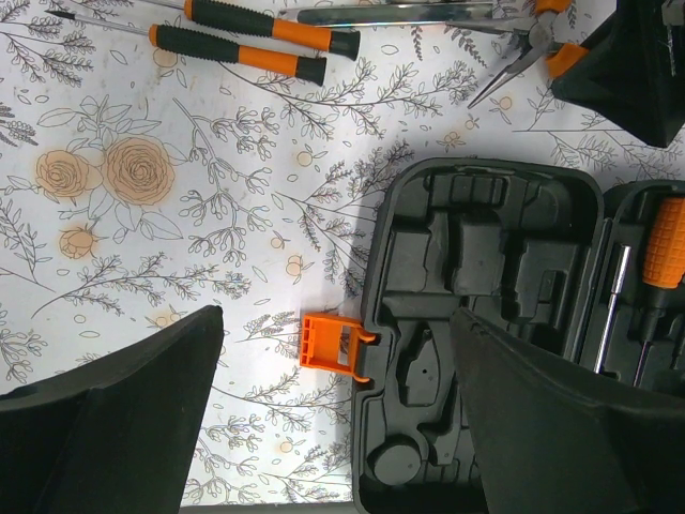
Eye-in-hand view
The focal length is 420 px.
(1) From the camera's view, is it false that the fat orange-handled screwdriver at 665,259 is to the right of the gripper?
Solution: no
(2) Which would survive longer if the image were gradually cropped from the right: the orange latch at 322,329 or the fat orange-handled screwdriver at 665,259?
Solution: the orange latch
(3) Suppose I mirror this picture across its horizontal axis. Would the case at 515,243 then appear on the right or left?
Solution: right
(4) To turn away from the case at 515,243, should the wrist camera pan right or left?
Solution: left
